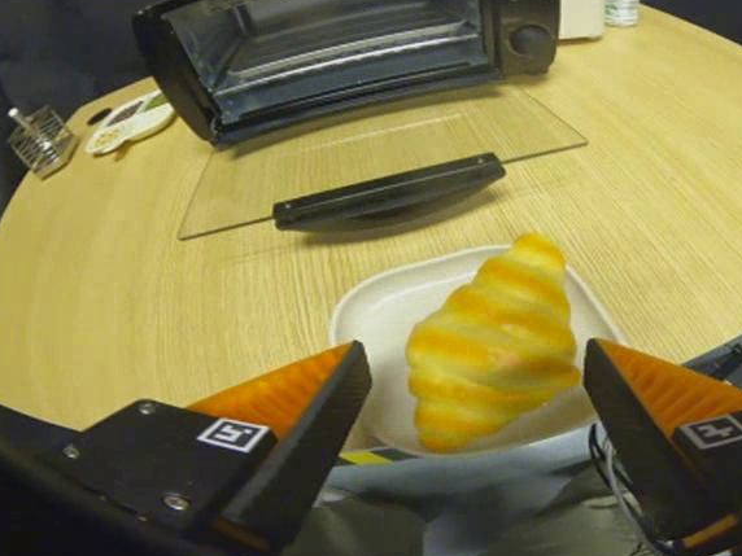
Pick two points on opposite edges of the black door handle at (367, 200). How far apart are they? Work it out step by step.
Physical span ~ 13.6 cm
Edge pixels: (274, 223), (504, 167)
Span in pixels = sqrt((504 - 274)**2 + (223 - 167)**2) = 237 px
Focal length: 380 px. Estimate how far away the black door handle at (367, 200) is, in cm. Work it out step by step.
Depth = focal length * physical span / span in pixels = 380 * 13.6 / 237 = 21.8 cm
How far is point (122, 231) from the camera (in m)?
0.236
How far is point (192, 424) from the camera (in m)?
0.071
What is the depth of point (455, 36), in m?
0.286
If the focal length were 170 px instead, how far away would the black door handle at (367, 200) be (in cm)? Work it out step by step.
Depth = focal length * physical span / span in pixels = 170 * 13.6 / 237 = 9.8 cm
